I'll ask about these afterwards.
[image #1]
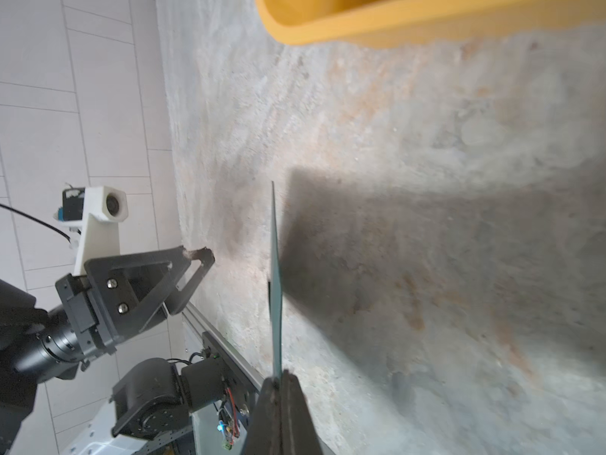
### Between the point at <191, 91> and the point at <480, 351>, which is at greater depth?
the point at <191, 91>

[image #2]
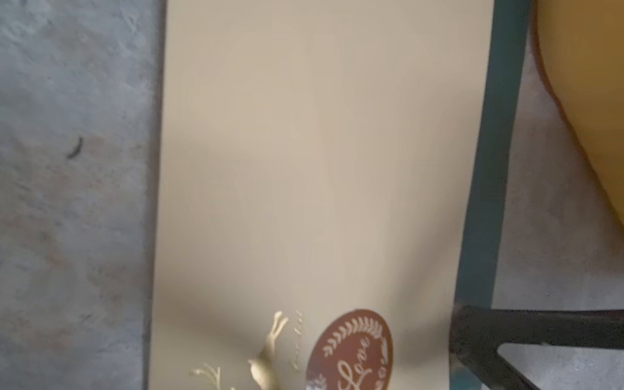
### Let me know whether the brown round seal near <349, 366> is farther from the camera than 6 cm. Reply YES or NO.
YES

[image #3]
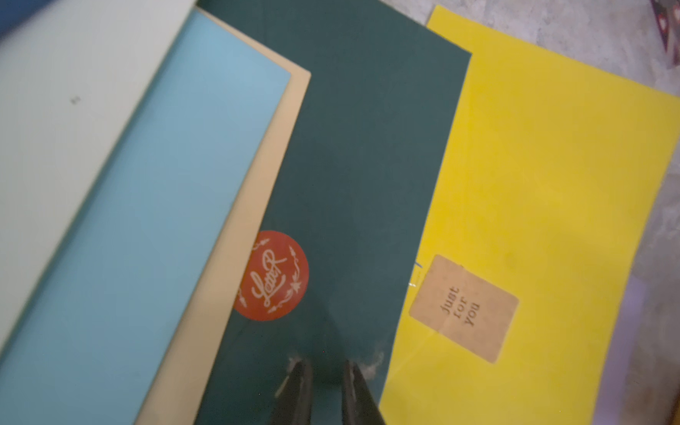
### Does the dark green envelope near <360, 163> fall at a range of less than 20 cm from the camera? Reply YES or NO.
YES

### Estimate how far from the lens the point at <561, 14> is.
14.9 cm

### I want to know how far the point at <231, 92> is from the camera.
8.8 cm

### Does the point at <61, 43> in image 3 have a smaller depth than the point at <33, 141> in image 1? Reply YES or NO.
YES

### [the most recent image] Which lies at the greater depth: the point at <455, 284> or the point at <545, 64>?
the point at <545, 64>

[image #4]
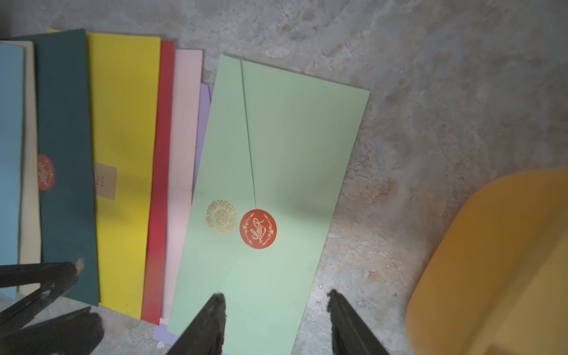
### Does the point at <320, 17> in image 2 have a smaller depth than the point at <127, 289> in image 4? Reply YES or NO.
YES

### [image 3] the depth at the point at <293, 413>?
6.5 cm

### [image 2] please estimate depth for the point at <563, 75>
16.8 cm

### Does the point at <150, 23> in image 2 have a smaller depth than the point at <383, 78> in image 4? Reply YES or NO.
YES

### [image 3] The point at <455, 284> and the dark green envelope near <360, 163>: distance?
6.6 cm

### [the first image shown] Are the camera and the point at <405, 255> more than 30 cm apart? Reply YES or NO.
NO

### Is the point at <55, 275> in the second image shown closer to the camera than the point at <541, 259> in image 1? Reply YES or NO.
YES

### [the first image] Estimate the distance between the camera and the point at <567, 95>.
10.1 cm

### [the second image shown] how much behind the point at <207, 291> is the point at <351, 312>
2.9 cm

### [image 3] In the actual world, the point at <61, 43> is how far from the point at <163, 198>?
4.5 cm

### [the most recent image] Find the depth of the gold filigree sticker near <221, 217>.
16.5 cm

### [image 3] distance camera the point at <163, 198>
7.8 cm

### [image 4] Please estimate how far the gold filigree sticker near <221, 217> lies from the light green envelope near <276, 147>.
7.1 cm

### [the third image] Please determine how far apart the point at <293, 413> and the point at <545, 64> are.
18.7 cm

